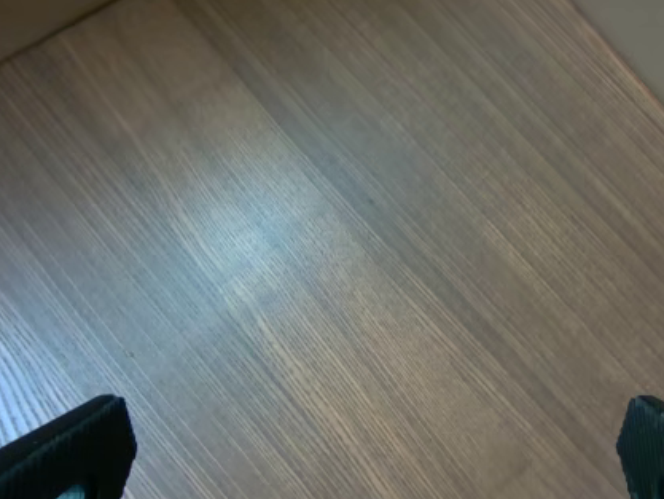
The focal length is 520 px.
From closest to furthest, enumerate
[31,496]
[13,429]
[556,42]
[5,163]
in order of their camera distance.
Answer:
1. [31,496]
2. [13,429]
3. [5,163]
4. [556,42]

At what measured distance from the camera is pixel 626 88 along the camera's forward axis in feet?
1.369

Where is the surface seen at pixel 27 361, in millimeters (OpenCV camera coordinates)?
(-204, 75, 370)

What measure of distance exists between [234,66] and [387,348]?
250 millimetres

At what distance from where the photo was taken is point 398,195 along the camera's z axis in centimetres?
39.6

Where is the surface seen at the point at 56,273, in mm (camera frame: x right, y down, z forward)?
(-192, 17, 382)

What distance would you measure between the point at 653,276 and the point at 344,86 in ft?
0.946

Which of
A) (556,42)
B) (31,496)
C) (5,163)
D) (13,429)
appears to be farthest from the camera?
(556,42)

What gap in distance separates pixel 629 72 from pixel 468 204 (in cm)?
19.4

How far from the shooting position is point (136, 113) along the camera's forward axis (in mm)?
408

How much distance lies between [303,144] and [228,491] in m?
0.251

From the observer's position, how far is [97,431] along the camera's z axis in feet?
0.293

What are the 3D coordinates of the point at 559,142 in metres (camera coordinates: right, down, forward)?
(0.187, -0.088, 0.406)

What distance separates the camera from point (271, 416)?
14.27 inches

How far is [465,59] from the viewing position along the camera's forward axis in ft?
1.381

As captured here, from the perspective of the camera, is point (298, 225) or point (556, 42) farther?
point (556, 42)

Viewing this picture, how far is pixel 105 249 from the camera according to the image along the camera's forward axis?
386 mm

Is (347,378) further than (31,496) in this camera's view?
Yes

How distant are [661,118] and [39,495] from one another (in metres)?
0.487

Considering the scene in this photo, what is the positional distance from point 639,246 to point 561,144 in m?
0.103

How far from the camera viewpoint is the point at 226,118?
40.8 centimetres

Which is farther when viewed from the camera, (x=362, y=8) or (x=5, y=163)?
(x=362, y=8)

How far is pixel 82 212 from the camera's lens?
1.284 ft
